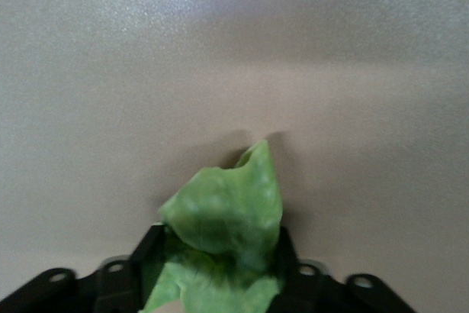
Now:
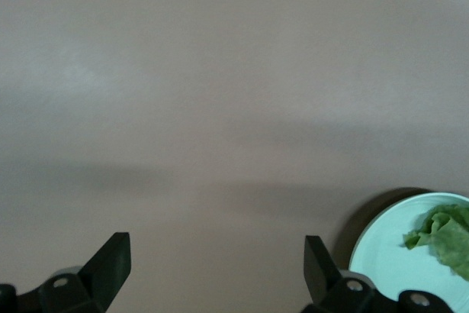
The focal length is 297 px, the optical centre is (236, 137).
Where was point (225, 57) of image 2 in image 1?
out of view
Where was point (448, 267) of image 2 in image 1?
out of view
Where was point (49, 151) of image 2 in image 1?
[49, 69]
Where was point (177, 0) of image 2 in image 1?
out of view
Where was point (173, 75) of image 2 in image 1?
out of view
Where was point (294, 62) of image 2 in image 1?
out of view
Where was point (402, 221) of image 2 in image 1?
out of view
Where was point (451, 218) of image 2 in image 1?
out of view
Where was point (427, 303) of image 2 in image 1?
on the gripper
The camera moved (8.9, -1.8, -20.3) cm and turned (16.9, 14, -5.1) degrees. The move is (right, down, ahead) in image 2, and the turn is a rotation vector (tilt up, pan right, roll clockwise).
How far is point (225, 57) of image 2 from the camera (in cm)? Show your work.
Match in image 1: out of view, so can't triangulate
Depth by eye ≈ 32.1 cm
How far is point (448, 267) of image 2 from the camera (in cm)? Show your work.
Match in image 1: out of view, so can't triangulate
Depth by eye ≈ 36.5 cm
